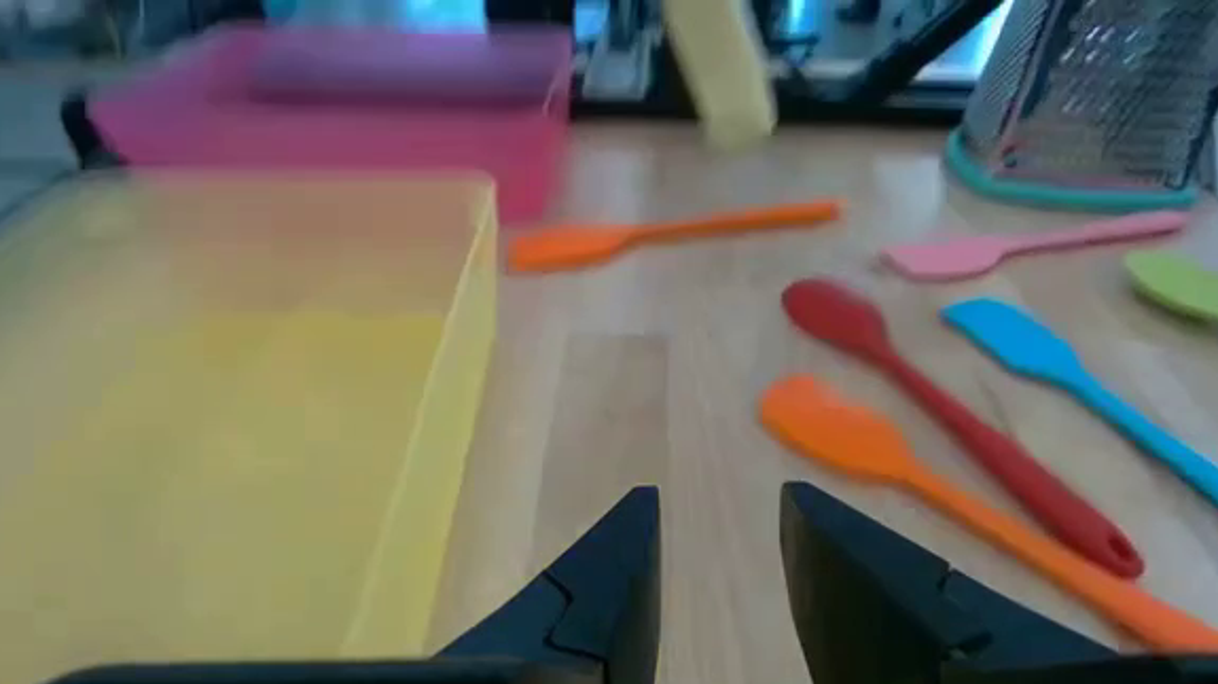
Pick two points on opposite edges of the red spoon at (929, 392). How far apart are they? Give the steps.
Physical size ≈ 19.7 cm
Endpoints: (794, 282), (1142, 565)
Size in pixels = √((1142 − 794)² + (565 − 282)²) = 449 px
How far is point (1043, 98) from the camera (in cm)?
42.7
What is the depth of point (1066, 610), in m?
0.218
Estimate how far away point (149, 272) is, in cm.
32.2
